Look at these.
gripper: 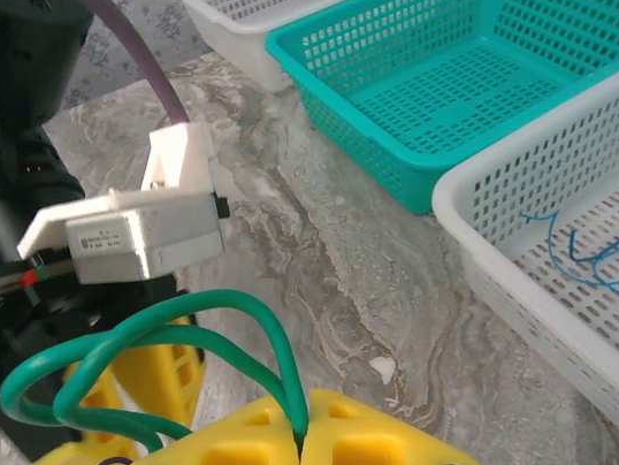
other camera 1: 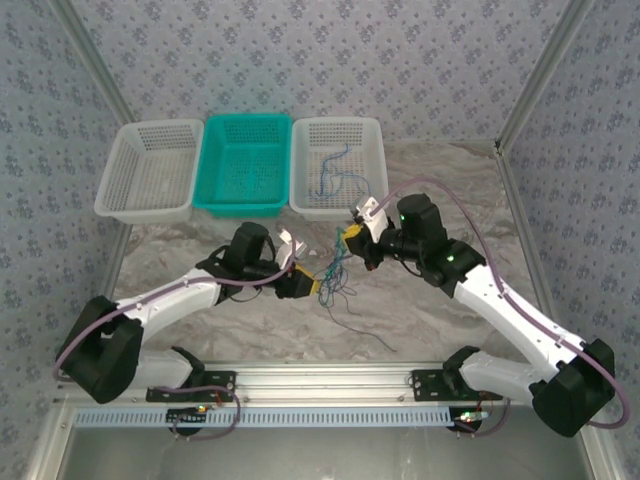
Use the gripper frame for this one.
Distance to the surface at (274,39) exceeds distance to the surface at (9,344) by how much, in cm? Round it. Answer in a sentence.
The surface at (274,39) sits 29 centimeters further back.
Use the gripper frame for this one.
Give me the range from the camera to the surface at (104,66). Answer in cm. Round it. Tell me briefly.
65 centimeters, roughly.
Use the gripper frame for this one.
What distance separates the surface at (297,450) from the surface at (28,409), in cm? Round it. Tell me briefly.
Best guess: 5 centimeters.
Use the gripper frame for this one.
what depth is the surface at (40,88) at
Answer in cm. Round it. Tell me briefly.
About 17 centimeters.
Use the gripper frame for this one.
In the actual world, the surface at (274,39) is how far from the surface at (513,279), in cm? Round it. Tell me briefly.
Close to 33 centimeters.
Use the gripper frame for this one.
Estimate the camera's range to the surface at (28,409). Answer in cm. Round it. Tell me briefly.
8 centimeters, roughly.
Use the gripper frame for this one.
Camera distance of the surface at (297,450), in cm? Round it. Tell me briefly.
7 centimeters or so.
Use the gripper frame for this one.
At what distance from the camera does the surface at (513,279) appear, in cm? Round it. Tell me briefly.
About 27 centimeters from the camera.
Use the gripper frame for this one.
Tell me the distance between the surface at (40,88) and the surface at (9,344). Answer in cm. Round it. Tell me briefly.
About 10 centimeters, straight-line.
